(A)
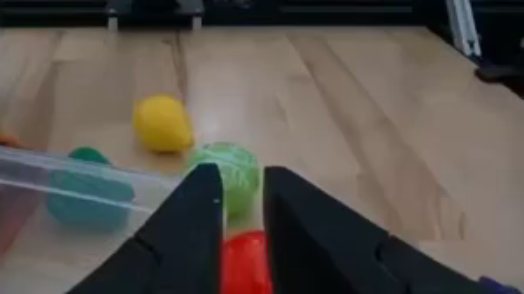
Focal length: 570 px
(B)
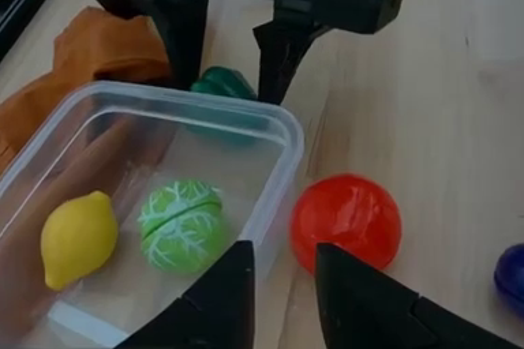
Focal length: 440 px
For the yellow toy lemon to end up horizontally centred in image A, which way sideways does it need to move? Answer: right
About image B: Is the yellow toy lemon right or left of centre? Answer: left
